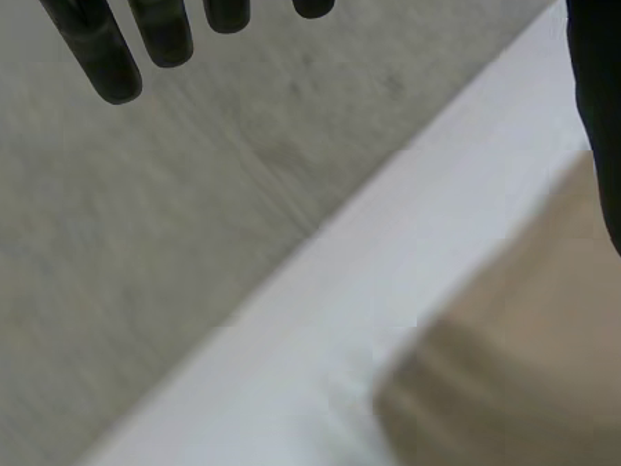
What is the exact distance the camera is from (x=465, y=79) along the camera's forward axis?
29.21 inches

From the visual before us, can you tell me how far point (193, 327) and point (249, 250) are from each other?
11.0 centimetres

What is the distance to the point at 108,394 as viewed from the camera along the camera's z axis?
24.10 inches

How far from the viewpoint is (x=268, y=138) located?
25.80 inches

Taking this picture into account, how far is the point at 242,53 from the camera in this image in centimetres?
63.7

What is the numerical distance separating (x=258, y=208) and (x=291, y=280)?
10.4 cm

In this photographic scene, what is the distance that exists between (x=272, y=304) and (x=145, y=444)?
18.3cm

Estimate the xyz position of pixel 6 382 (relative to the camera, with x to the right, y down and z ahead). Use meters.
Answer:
(-0.318, 0.157, 0.577)

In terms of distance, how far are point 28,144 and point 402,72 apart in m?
0.455

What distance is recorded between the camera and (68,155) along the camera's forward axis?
22.94 inches

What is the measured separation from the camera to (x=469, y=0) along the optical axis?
739 millimetres

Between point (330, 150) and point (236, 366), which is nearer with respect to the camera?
point (236, 366)

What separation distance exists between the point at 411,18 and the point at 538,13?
21.6 centimetres

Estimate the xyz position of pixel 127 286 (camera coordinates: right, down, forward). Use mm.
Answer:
(-203, 59, 611)

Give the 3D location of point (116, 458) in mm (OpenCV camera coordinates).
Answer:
(-192, 224, 547)

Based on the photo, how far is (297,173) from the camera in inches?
26.39

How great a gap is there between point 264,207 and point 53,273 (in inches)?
9.52

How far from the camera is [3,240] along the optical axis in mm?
567

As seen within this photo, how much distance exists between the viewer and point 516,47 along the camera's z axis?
2.392ft

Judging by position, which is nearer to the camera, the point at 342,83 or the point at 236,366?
the point at 236,366
